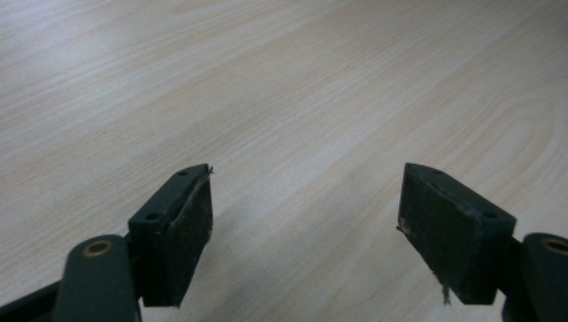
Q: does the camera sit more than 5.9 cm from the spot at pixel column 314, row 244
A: yes
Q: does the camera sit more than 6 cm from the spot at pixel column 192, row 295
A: yes
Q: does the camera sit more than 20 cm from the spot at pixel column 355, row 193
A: no
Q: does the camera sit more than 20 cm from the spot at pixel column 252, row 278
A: no
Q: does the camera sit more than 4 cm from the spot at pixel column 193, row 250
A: yes
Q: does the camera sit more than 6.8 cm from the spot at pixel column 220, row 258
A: yes
